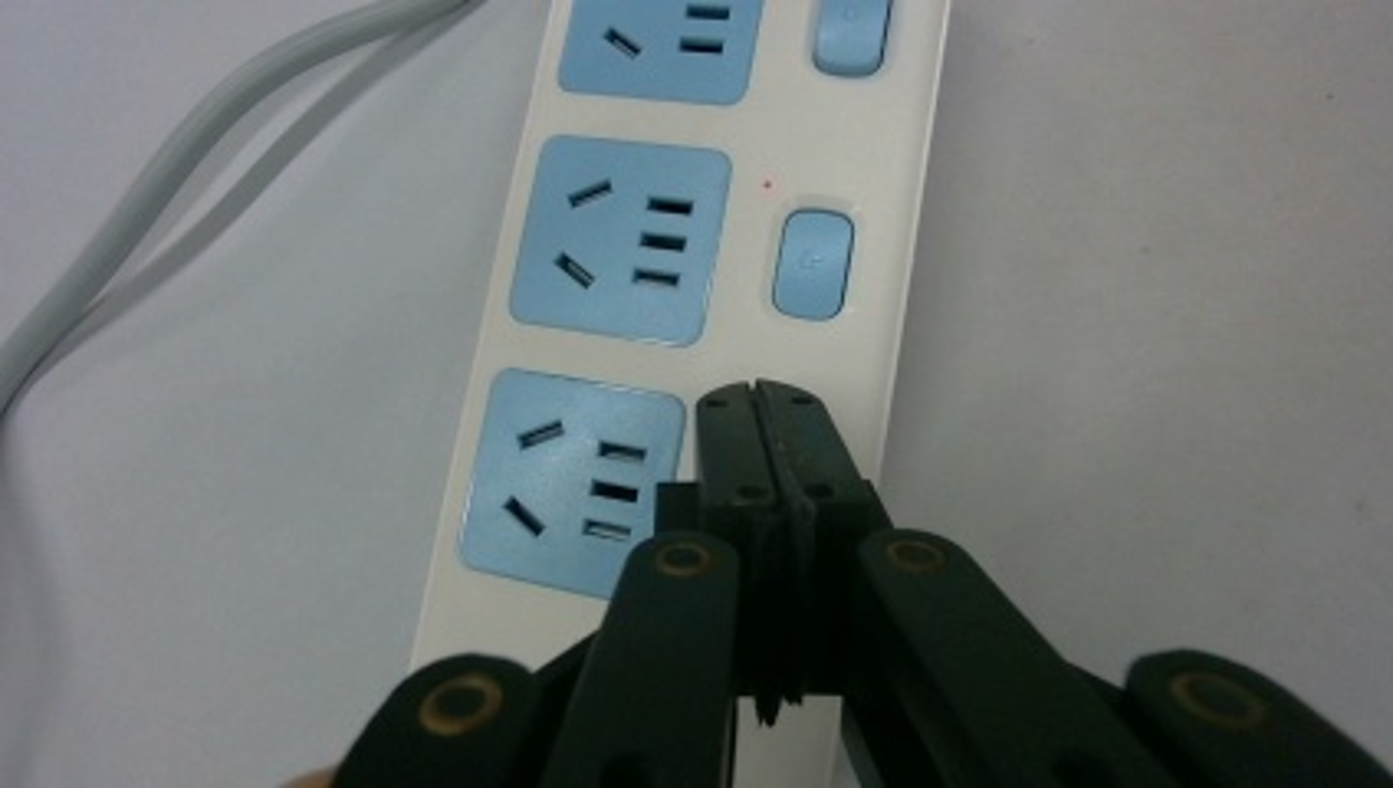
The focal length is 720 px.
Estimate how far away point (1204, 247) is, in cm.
13.2
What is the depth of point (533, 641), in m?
0.114
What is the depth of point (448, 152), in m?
0.162
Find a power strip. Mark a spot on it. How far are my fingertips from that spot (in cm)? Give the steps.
Where the fingertips would meet: at (757, 441), depth ≈ 11.4 cm
Power strip: at (704, 261), depth ≈ 11.7 cm
Forward = object depth − fingertip depth = 11.7 − 11.4 = 0.3 cm
Right of the fingertips ≈ -0.8 cm
Down from the fingertips ≈ -2.9 cm
Straight-line distance = √(forward² + right² + down²) = √(0.3² + (-0.8)² + (-2.9)²) = 3.0 cm
